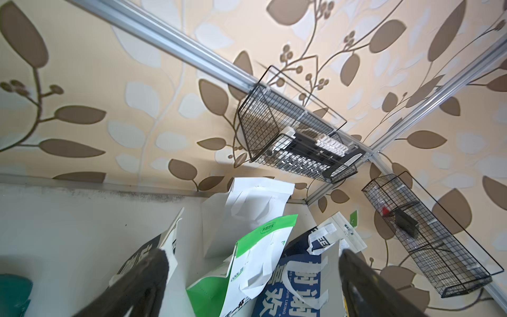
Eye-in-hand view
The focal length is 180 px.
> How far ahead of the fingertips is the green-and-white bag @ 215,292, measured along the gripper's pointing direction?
6.6 in.
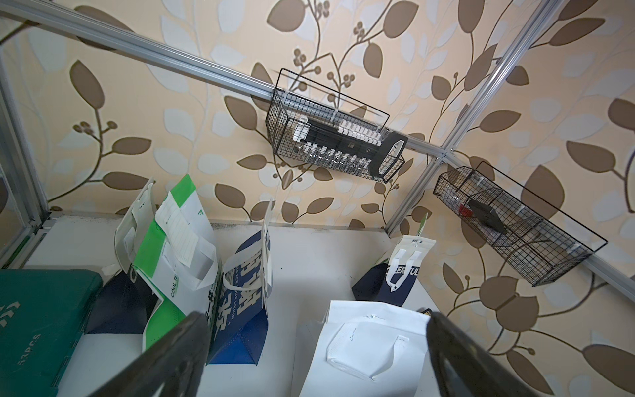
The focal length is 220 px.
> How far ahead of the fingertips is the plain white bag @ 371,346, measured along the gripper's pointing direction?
7.3 in.
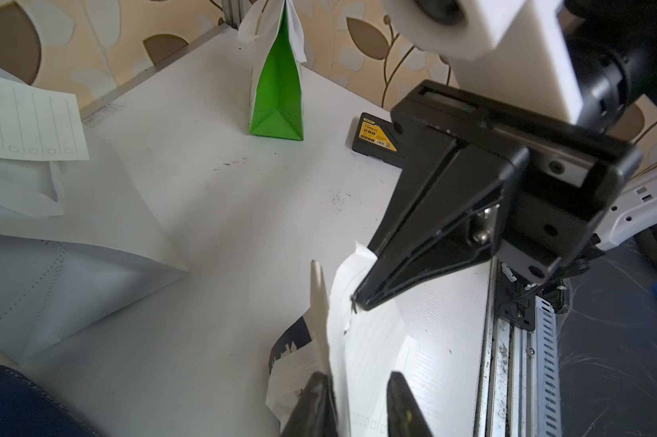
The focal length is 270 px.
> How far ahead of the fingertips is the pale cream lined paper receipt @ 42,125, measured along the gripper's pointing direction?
7.2 in.
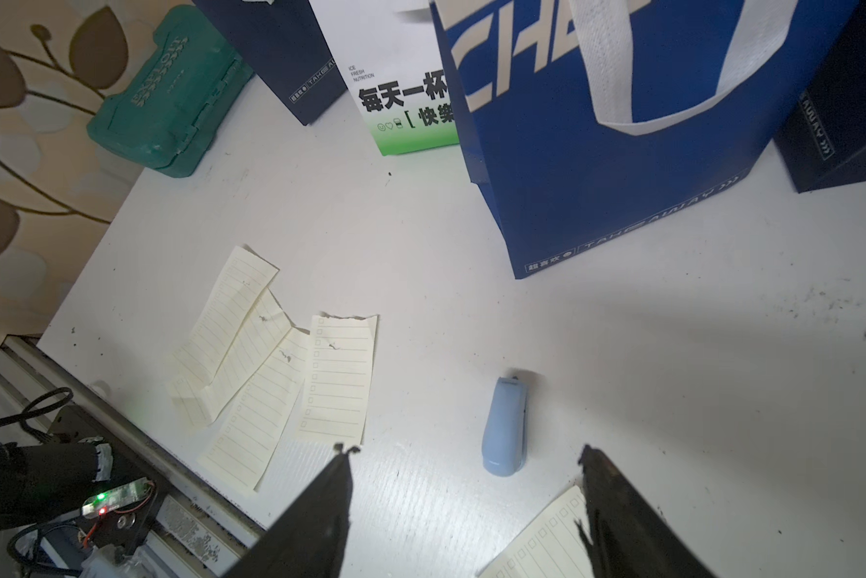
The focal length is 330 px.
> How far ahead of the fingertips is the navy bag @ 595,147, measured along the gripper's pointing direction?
5.4 in.
